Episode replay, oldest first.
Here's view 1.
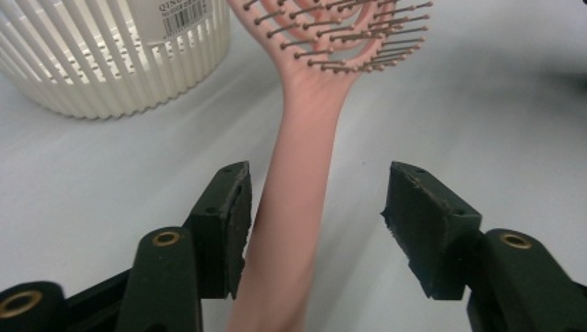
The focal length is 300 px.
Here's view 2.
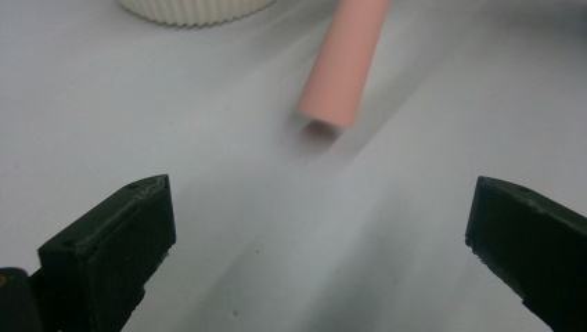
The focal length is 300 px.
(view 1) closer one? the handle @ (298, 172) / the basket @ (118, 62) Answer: the handle
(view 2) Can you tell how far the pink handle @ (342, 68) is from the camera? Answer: 13.7 cm
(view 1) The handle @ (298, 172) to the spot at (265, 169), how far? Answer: 8.5 cm
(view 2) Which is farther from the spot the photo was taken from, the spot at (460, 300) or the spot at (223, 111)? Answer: the spot at (223, 111)
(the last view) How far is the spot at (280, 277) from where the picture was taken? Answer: 12.5 cm
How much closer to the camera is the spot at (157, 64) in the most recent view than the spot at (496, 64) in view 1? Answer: 6.8 cm
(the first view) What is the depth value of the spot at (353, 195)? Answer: 17.5 cm
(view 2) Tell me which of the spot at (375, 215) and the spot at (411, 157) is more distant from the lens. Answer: the spot at (411, 157)
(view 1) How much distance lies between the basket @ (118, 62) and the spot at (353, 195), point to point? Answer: 14.8 cm
